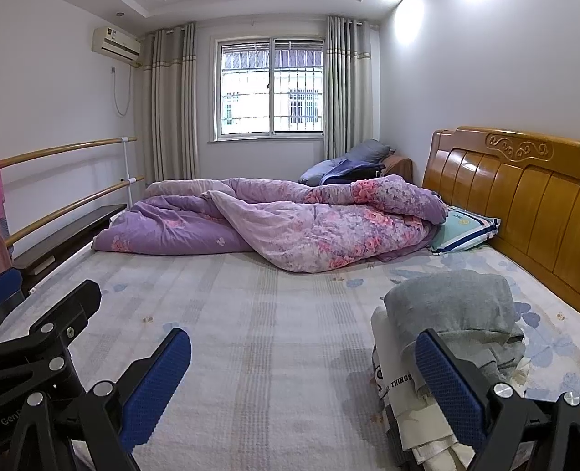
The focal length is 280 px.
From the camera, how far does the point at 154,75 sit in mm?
3045

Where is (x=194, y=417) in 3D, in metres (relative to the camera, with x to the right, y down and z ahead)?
(-0.180, 0.336, 0.409)

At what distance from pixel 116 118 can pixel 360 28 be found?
3468 millimetres

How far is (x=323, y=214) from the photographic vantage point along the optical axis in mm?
1084

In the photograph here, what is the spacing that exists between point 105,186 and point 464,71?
12.037ft

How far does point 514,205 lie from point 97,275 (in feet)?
6.084

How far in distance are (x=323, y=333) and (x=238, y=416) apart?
307 millimetres

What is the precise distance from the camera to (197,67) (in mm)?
3168

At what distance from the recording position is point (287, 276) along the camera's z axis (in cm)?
93.4

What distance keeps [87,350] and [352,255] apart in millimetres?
873

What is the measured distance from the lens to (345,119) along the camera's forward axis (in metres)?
3.310

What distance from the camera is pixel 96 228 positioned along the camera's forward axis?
7.334ft

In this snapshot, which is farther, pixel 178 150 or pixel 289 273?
pixel 178 150

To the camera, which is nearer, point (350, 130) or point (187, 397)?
point (187, 397)

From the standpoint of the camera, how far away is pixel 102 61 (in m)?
2.326

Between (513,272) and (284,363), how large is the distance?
0.999 metres

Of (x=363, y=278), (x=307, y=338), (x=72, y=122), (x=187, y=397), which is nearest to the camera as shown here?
(x=187, y=397)

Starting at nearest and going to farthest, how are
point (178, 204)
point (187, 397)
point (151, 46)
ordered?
point (187, 397) → point (178, 204) → point (151, 46)

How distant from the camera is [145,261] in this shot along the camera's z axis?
1036mm

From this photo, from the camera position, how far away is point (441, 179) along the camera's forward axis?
164.0cm

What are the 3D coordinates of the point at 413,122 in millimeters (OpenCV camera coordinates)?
(1223, -1152, 2395)

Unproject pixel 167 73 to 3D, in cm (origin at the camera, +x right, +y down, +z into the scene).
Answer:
(-168.2, -229.3, 308.8)

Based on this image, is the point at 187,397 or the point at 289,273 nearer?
the point at 187,397
